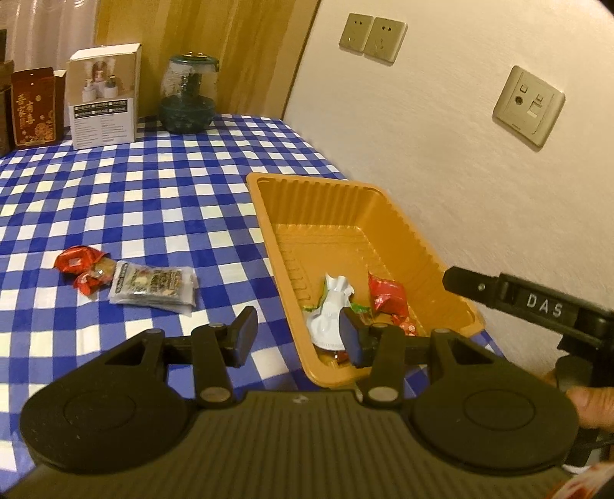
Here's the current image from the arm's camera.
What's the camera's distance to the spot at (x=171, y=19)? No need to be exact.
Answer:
43cm
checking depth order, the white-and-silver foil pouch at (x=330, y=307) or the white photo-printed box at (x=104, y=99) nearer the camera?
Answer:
The white-and-silver foil pouch
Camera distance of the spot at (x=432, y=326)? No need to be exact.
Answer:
31cm
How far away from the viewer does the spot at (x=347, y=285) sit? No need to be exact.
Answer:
31cm
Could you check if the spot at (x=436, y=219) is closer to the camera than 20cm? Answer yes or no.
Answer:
No
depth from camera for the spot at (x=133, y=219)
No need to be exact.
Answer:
33cm
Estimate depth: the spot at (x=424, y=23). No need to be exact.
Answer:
34cm
